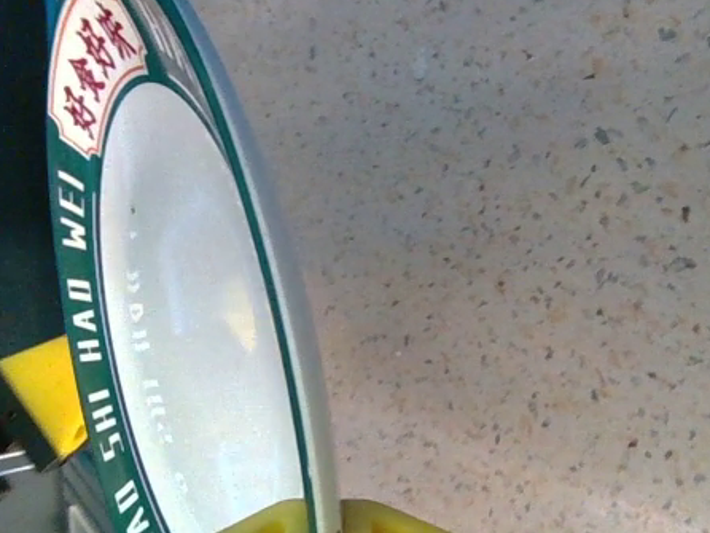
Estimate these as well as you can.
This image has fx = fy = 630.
[request] What's the camera depth reading for the surface at <526, 3>? Report lengths in centimetres. Reply in plain English.
[reply] I'd estimate 18.0 cm.
[request] Distance of the plate located at <196, 299> from the lens? Report lengths in centimetres. Reply in plain English. Answer 'N/A' if you can't see it.
[reply] That's 15.2 cm.
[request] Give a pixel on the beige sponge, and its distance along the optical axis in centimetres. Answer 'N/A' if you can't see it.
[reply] N/A
